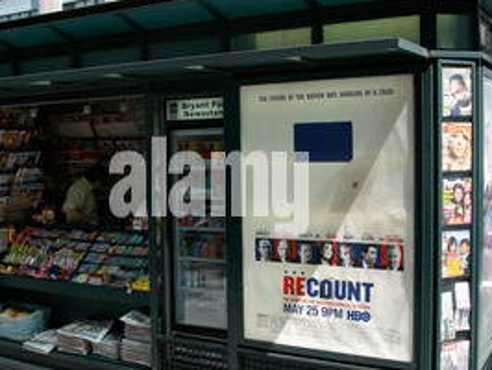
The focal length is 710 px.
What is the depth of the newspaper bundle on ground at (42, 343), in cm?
640.2
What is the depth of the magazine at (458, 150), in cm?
454.7
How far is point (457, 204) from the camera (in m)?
4.562
